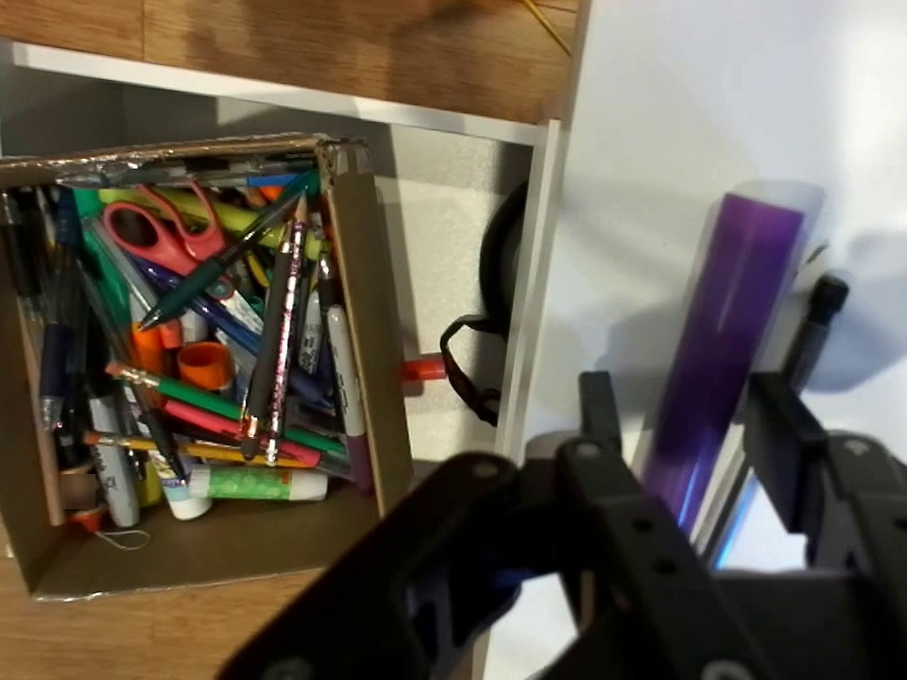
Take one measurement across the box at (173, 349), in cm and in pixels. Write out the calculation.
Physical size ≈ 24.5 cm
Edge pixels: (152, 144), (197, 584)
Apparent size = √((197 − 152)² + (584 − 144)²) = 442 px
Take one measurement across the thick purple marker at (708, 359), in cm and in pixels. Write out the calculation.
Physical size ≈ 1.8 cm
Edge pixels: (677, 350), (748, 372)
Apparent size = √((748 − 677)² + (372 − 350)²) = 74 px
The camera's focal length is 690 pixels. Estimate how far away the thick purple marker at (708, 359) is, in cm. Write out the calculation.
Distance from the camera = focal length × physical size / apparent size = 690 × 1.8 / 74 = 16.8 cm
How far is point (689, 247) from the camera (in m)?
0.175
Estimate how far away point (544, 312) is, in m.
0.176
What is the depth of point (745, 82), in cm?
16.4
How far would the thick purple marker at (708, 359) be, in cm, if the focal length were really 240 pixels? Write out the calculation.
Distance from the camera = focal length × physical size / apparent size = 240 × 1.8 / 74 = 5.8 cm
